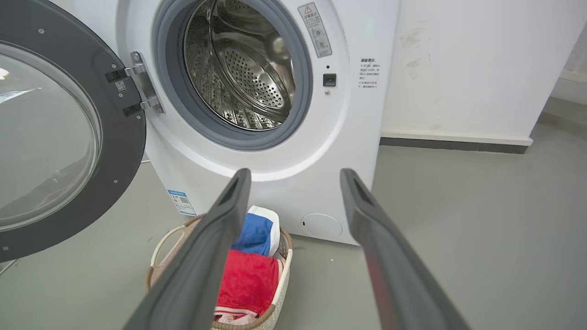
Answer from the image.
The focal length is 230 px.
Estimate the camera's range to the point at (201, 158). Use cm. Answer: Approximately 60.2 cm.
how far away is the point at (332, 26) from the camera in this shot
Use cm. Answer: 34.7 cm from the camera.
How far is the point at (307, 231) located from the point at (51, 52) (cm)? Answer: Somewhere around 65.6 cm.
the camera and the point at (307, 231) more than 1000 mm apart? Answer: no
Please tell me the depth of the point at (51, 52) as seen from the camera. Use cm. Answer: Estimated at 35.7 cm.
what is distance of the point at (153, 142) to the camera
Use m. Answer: It's about 0.598 m away.
